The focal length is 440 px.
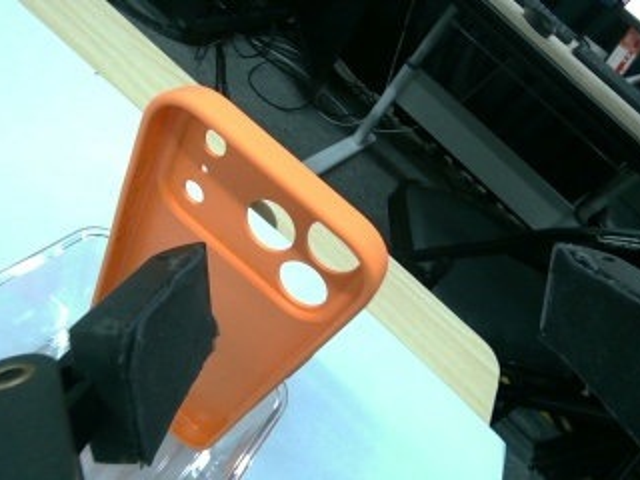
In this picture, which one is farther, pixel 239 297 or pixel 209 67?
pixel 209 67

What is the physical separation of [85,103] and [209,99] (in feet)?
0.791

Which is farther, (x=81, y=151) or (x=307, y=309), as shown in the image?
(x=81, y=151)

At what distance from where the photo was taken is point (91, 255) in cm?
16.9

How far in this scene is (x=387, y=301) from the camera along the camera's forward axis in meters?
0.355

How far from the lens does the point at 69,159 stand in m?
0.268

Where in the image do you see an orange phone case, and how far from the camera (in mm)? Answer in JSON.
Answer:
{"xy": [225, 249], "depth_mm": 138}

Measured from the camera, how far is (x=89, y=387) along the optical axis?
0.062 m

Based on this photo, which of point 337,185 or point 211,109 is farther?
point 337,185

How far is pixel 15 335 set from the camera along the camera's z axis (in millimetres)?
168

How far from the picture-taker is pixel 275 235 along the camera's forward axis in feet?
1.020

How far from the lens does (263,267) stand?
0.440ft

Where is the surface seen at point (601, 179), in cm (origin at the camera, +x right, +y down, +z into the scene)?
(101.0, -21.9, 150.9)

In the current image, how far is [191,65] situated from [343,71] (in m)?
0.709

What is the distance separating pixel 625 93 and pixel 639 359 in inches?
47.91

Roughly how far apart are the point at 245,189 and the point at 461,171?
1963 millimetres

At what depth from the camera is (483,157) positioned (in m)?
1.494

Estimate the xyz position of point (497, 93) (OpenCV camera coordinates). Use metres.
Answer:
(0.628, -0.521, 1.509)
